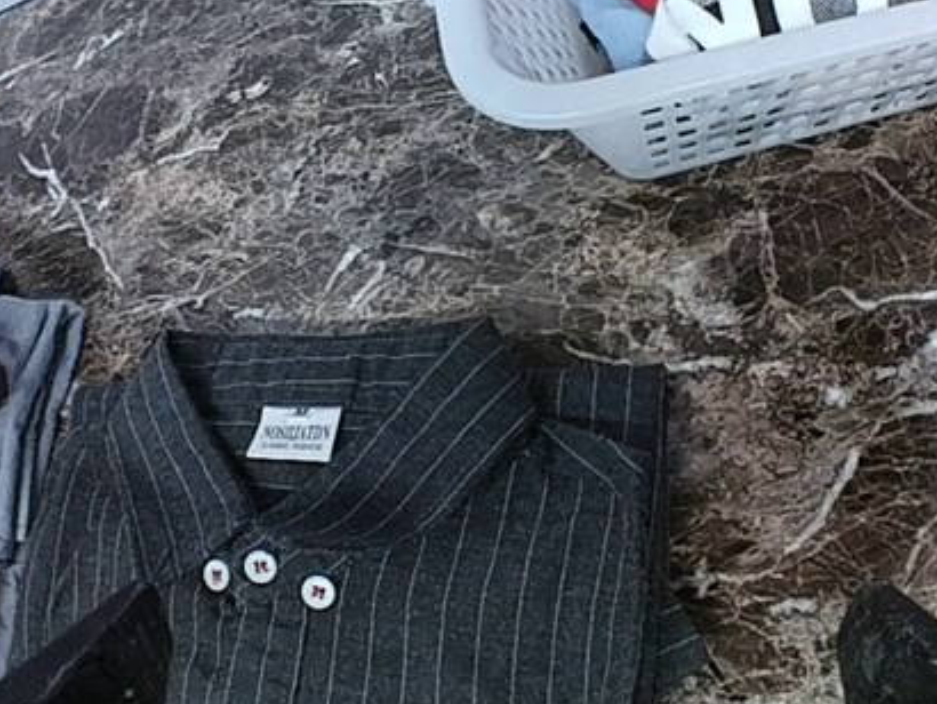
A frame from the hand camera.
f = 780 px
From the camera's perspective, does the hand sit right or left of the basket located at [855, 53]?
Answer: left
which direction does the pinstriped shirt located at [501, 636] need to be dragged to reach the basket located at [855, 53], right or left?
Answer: right
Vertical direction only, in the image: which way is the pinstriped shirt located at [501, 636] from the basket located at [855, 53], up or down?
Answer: down
